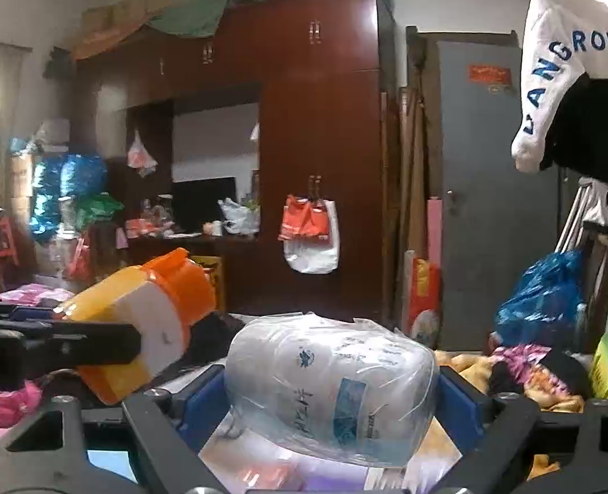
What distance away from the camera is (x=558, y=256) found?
150.2 cm

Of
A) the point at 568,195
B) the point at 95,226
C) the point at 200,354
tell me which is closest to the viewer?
the point at 200,354

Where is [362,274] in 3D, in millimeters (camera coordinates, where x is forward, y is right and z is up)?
(2472, 340, -163)

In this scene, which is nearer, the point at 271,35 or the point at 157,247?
the point at 271,35

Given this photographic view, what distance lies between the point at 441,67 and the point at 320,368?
271.3 centimetres

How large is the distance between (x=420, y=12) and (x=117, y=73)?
233.7 cm

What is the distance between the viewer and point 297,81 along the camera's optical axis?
8.114ft

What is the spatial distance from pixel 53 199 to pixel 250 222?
1638mm

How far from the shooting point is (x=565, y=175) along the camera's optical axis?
2249 millimetres

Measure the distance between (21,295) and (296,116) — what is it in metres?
1.876

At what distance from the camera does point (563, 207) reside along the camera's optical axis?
227.8 centimetres

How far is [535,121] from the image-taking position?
99.3 centimetres

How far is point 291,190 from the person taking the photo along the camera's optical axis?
2.573m

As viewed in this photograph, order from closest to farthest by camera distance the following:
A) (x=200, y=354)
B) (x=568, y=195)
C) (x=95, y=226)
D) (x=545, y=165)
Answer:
(x=545, y=165), (x=200, y=354), (x=568, y=195), (x=95, y=226)

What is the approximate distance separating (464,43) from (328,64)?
2.915 feet

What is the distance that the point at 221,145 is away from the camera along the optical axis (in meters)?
3.188

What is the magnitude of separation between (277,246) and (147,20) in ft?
6.727

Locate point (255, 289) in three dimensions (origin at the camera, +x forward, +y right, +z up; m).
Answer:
(2.735, -0.315, -0.274)

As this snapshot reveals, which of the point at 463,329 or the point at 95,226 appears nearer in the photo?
the point at 463,329

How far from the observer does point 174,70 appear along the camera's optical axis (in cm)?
277.8

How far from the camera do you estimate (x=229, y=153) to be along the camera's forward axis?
3165mm

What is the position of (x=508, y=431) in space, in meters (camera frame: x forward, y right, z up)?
(0.074, 0.042, -0.038)

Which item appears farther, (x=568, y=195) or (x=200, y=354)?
(x=568, y=195)
